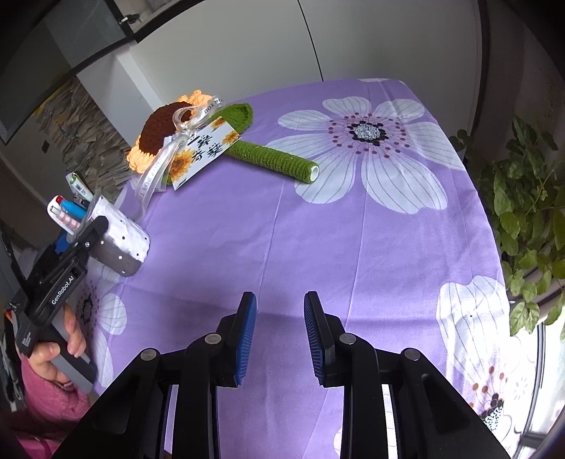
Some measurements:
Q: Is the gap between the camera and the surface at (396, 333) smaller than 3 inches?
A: no
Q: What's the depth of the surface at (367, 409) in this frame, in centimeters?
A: 4.3
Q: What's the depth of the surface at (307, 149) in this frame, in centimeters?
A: 24.0
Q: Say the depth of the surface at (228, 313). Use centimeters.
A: 16.6
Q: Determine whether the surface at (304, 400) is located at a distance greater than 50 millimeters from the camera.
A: yes
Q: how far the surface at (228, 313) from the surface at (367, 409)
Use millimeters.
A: 140
